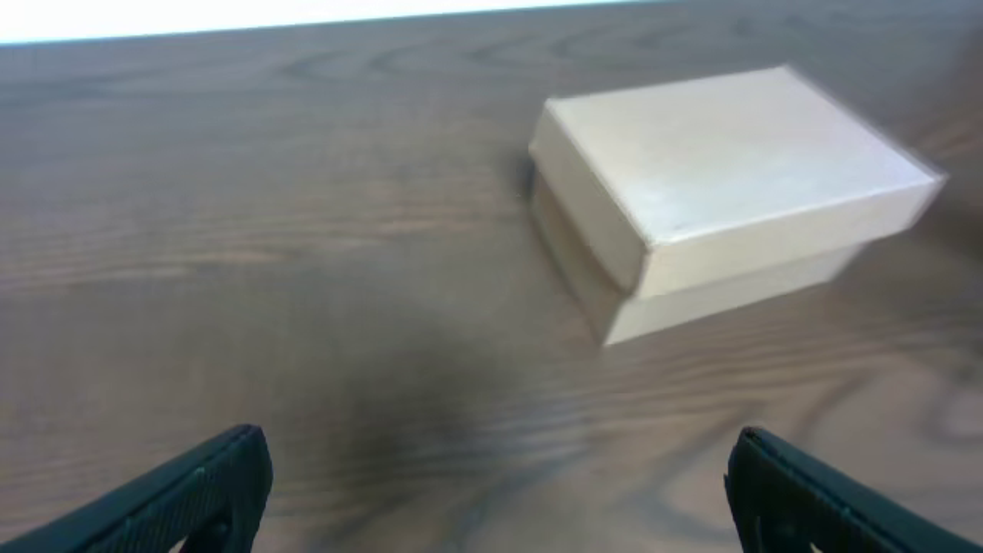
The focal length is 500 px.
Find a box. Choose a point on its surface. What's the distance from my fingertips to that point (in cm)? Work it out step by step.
Where the fingertips would meet: pixel (490, 453), depth ≈ 9.5 cm
Box: pixel (722, 178), depth ≈ 27.8 cm
Forward = object depth - fingertip depth = 27.8 - 9.5 = 18.3 cm
Right of the fingertips ≈ 12.8 cm
Down from the fingertips ≈ -8.9 cm
Straight-line distance = √(forward² + right² + down²) = √(18.3² + 12.8² + (-8.9)²) = 24.0 cm
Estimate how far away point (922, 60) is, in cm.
59.3
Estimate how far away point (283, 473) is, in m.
0.271
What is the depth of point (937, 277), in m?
0.383
